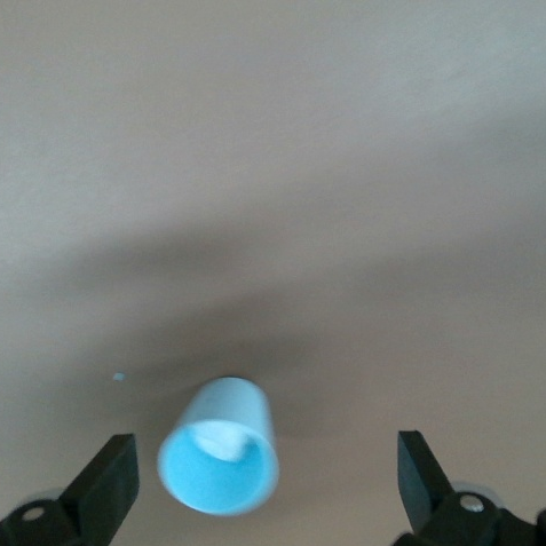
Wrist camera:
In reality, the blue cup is 0.075 m wide.
